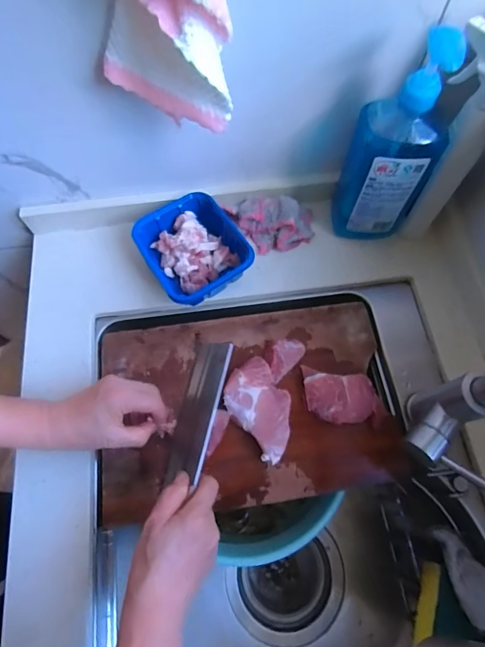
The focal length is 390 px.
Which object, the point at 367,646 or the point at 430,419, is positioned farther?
the point at 367,646

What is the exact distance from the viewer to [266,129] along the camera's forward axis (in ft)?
1.635

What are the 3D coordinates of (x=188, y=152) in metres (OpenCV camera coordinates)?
(-0.072, -0.230, 0.519)

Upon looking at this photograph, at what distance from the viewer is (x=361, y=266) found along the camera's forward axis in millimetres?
563

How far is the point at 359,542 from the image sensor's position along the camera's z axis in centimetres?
66.7

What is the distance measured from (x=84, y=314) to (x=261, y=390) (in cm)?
26.4

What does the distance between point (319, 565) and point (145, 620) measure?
1.380 feet

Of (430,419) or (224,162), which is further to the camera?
(224,162)

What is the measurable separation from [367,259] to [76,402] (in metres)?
0.429

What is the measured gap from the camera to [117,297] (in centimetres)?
54.3

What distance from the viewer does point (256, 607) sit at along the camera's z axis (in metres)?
0.585

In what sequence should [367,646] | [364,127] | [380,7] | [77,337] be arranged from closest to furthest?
1. [380,7]
2. [364,127]
3. [77,337]
4. [367,646]

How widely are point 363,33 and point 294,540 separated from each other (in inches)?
23.56

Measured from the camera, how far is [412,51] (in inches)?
16.22

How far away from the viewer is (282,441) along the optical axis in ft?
1.522

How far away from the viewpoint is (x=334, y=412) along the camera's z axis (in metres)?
0.484

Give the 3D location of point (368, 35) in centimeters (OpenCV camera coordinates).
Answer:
(12.9, -29.4, 39.6)

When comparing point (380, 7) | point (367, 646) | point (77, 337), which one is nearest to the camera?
point (380, 7)

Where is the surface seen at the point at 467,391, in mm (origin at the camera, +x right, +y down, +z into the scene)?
(219, 66, 377)

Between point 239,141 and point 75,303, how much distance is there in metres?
0.316

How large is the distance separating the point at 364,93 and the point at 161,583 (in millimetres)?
545

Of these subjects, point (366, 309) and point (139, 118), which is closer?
point (139, 118)

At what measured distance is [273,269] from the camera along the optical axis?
0.556 meters
